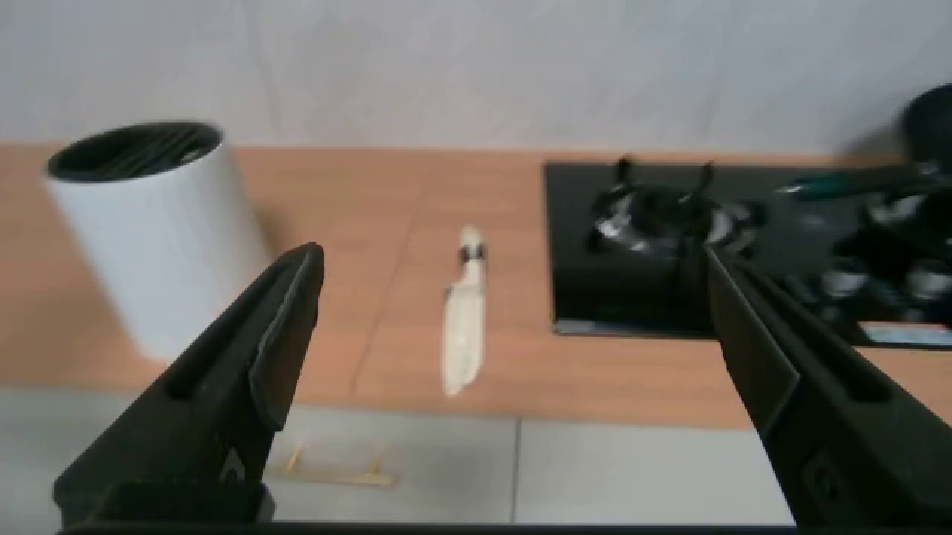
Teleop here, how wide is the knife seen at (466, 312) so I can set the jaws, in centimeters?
4

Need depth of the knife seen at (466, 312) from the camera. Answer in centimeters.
49

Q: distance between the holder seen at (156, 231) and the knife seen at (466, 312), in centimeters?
28

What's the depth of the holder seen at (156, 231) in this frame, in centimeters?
41

